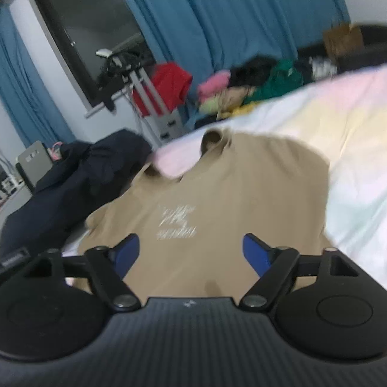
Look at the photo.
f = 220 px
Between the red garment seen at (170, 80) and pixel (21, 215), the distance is 1.12 metres.
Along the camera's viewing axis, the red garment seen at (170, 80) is 1.21 metres out.
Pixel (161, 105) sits 1.26 metres from the camera.
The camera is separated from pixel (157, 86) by 1.23 metres.
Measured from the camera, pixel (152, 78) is 1.22 metres away.
